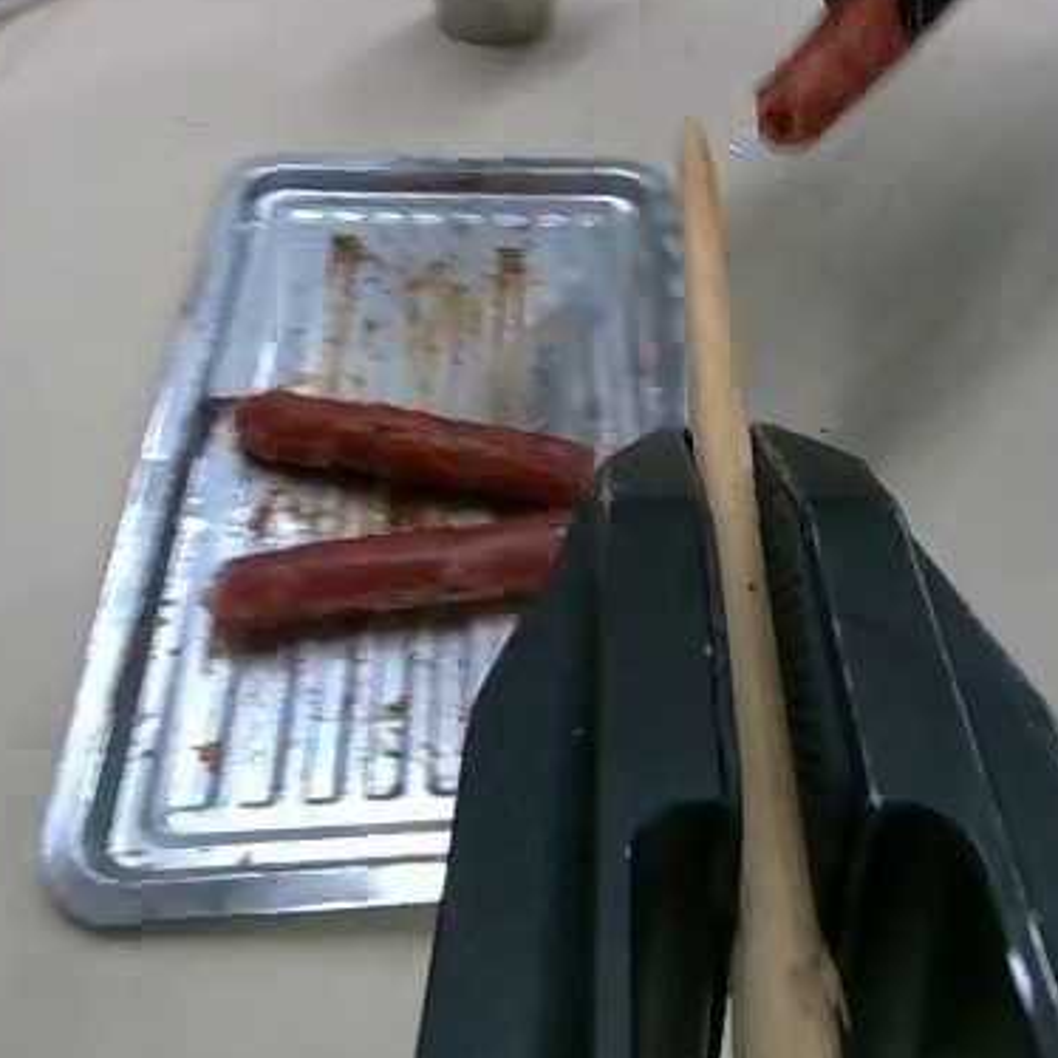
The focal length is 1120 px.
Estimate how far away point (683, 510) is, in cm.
7.7
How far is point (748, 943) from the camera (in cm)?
6.3
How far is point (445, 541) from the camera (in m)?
0.247
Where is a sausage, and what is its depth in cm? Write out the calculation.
Pixel: (284, 428)
Edges: (408, 482), (419, 412)
Size in the image = √((419 − 408)² + (482 − 412)²) = 71 px
Physical size ≈ 1.8 cm
Depth = focal length × physical size ÷ size in the image = 1120 × 1.8 ÷ 71 = 28.4 cm
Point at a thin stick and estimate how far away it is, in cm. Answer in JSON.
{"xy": [787, 994], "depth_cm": 6.1}
